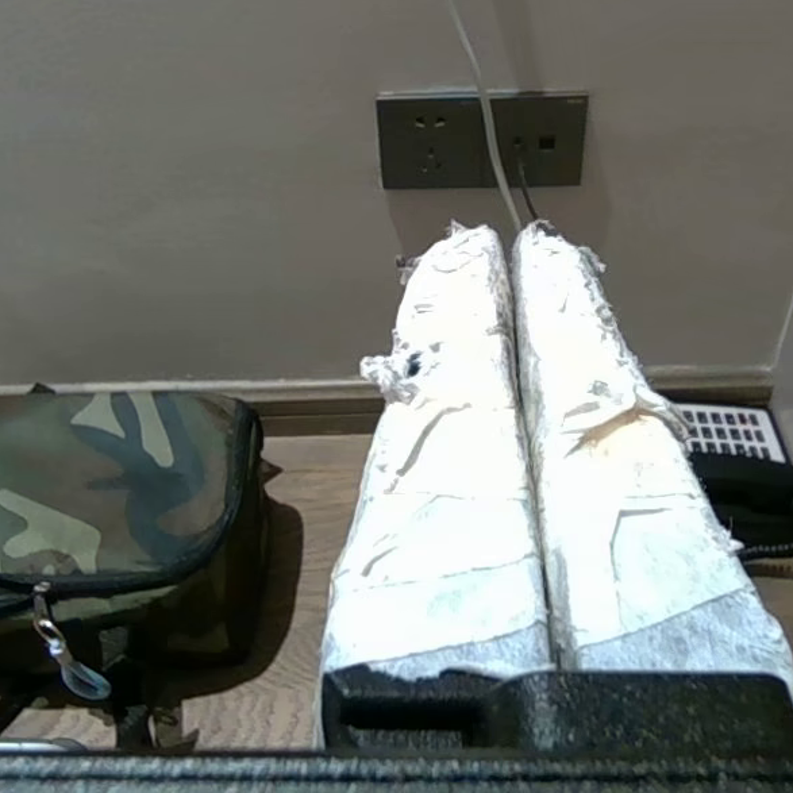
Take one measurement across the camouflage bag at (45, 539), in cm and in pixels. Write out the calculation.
True span ≈ 25.5 cm
Opposite edges: (40, 692), (50, 393)
Span in pixels = √((50 - 40)² + (692 - 393)²) = 299 px
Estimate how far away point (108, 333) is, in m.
0.90
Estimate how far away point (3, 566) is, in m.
0.67
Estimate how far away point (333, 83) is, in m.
0.71
